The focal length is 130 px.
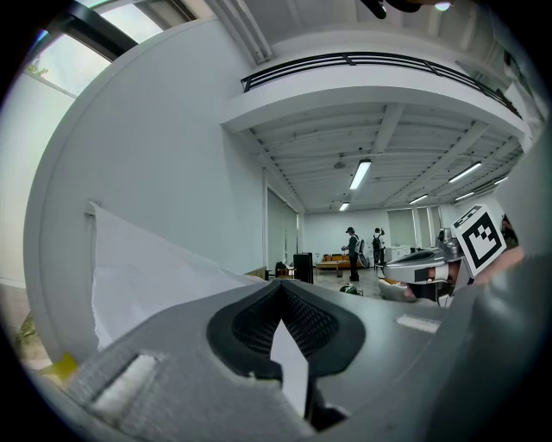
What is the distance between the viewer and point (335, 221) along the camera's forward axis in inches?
183.13

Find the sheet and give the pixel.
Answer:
[147, 275]

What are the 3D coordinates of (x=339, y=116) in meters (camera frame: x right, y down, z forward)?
(0.799, -1.317, 1.328)

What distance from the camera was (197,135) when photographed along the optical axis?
0.94m

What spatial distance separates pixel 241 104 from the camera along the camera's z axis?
1148mm

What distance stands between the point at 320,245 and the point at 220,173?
14.251ft

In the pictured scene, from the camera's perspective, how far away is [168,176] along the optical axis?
28.57 inches

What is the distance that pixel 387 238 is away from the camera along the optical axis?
4122 mm

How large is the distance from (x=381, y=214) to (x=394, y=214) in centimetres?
61.5

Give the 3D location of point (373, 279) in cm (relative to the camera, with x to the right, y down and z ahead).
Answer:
(298.0, 187.1, 331.1)

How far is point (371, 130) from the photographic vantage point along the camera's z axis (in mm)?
1454

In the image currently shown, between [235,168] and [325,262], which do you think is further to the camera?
[325,262]

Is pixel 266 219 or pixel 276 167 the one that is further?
pixel 276 167

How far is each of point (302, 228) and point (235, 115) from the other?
4137 millimetres

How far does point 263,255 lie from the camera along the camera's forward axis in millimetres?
2027

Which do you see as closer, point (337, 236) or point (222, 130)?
point (222, 130)

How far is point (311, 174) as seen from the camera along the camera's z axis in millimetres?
2897

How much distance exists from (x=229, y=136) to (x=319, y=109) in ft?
3.77
